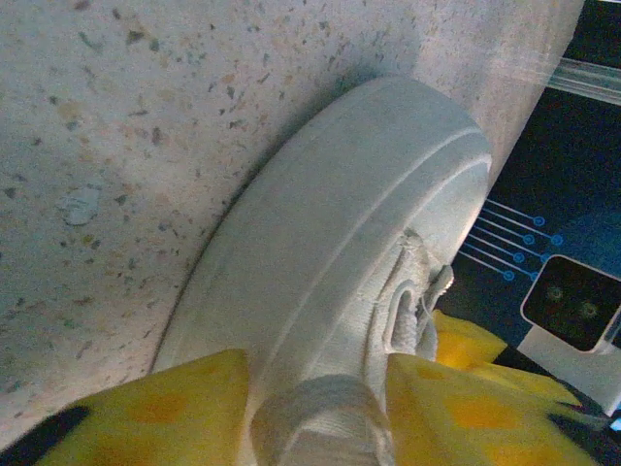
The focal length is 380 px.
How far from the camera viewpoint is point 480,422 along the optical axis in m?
0.067

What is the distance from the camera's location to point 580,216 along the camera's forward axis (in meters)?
0.649

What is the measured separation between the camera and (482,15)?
0.675 feet

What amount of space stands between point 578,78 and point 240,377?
0.805 meters

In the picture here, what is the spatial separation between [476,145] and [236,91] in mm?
76

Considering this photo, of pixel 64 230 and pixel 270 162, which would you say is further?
pixel 270 162

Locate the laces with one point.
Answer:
(320,422)

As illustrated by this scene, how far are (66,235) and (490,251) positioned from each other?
0.737 metres

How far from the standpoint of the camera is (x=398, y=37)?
0.141m

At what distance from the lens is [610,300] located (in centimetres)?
19.3

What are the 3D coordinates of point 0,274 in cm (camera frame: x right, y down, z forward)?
(-5.4, 0.7, 6.5)

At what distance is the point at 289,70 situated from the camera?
10.1cm

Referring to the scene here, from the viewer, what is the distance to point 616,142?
0.640 m

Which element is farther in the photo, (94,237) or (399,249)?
(399,249)

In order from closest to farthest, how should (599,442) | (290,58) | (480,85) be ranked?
(599,442) < (290,58) < (480,85)

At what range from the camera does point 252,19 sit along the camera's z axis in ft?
0.275

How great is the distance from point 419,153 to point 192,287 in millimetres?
72

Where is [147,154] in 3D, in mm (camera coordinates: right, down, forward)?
(-34, -16, 78)

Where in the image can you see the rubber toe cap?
(388, 165)
